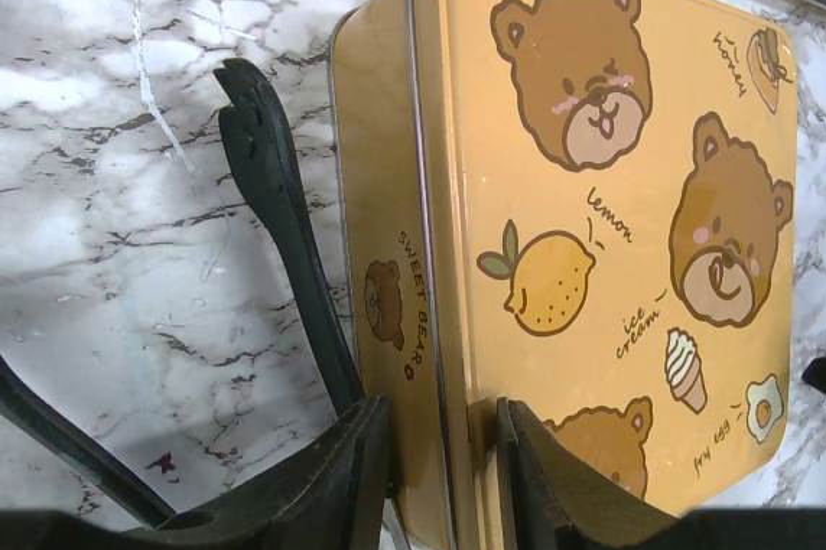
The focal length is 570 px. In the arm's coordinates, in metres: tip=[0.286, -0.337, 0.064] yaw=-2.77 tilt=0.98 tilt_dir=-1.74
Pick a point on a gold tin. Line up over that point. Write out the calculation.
Gold tin: pixel (569, 158)
Going straight down, the gripper lands at: (441, 413)
Offset right in the image ≈ 0.035 m
Offset up in the image ≈ 0.069 m
Image right, in the arm's axes = (cos(yaw), sin(yaw)) = (cos(-2.77), sin(-2.77)) = (-0.932, -0.363)
Image up, in the arm's axes = (-sin(yaw), cos(yaw)) = (0.363, -0.932)
Move = offset right * image right + offset up * image up = 0.035 * (-0.932, -0.363) + 0.069 * (0.363, -0.932) = (-0.008, -0.077) m
Goal = tip + move = (0.286, -0.337) + (-0.008, -0.077) = (0.278, -0.414) m
Distance to move = sqrt((-0.008)^2 + (-0.077)^2) = 0.077 m
Lined up already (within 0.02 m)? 0.077 >= 0.02, so no
